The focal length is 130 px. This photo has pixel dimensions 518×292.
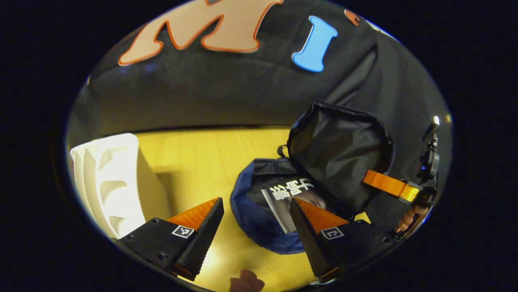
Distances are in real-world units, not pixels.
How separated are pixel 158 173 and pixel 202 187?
0.472 ft

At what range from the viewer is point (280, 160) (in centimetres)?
35.8

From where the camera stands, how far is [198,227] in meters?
0.075

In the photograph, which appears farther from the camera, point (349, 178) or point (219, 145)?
point (219, 145)

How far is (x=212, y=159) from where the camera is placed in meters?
0.377

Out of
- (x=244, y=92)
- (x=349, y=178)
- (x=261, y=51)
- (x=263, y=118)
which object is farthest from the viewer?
(x=263, y=118)

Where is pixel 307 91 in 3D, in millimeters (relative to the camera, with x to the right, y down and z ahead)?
(180, -241, 420)

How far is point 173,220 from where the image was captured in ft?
0.246

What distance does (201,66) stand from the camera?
0.764 feet

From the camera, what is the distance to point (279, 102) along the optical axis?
0.434 metres

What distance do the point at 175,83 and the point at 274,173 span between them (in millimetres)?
375

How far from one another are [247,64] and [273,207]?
41.4 centimetres

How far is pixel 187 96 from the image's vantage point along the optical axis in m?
0.292

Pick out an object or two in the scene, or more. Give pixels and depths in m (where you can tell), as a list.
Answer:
- book [280,207]: 0.279 m
- bookshelf [118,182]

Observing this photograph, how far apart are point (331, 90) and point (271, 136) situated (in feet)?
1.183

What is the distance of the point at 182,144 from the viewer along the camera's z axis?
1.263 feet

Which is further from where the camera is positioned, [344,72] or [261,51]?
[344,72]

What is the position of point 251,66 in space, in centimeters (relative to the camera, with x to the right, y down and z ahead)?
(-2.2, -24.5, 28.1)
